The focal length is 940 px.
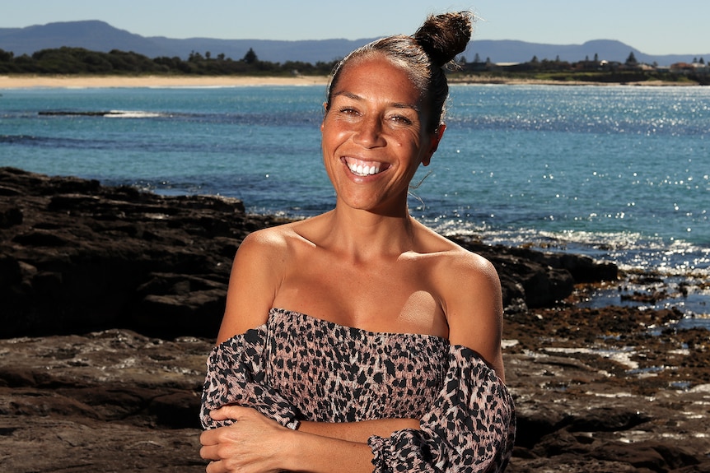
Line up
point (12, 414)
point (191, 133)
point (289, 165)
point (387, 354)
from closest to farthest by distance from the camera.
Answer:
point (387, 354)
point (12, 414)
point (289, 165)
point (191, 133)

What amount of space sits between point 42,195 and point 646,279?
12.4 metres

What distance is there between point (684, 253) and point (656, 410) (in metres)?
16.6

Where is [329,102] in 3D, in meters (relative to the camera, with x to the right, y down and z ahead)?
(-0.08, -0.43, 3.00)

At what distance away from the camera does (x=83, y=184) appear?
70.5 ft

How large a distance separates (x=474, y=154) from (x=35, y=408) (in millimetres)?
56085

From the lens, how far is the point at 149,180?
38594 millimetres

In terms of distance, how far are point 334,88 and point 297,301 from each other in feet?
2.21

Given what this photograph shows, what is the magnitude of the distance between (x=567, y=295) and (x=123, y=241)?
8.74 meters

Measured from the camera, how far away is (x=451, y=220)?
2797 centimetres

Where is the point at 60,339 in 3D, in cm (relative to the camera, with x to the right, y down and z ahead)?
(-243, 85, 780)

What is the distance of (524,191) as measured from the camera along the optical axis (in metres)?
38.7

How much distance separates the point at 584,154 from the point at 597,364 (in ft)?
173

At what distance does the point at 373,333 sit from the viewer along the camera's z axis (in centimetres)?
279

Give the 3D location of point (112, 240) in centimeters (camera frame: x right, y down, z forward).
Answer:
(-273, 5, 1065)

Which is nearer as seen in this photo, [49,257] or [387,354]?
[387,354]

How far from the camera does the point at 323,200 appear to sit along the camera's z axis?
32.6 meters

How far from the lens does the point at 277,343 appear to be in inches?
109

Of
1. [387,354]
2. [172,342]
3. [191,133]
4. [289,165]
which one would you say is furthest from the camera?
[191,133]

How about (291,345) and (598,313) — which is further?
(598,313)

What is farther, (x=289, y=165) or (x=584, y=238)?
(x=289, y=165)

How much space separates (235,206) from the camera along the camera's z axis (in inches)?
974

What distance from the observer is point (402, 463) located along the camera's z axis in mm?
2623
